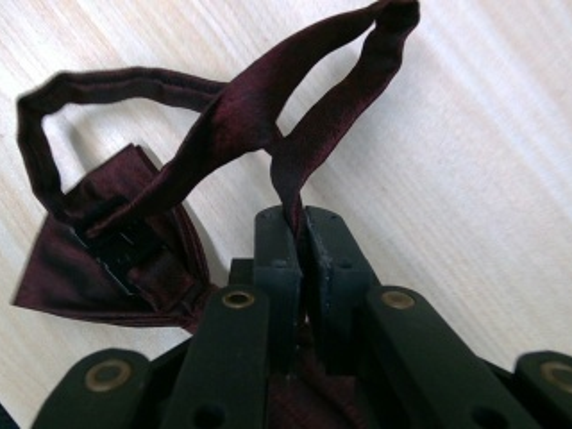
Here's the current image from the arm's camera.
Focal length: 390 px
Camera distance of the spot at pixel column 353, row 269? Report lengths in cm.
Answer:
7.7 cm
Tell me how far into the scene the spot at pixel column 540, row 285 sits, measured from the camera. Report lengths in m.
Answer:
0.132 m
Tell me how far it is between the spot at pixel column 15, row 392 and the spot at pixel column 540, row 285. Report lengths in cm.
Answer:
18.2 cm
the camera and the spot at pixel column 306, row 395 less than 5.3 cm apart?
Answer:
no
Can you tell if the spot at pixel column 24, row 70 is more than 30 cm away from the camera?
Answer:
no
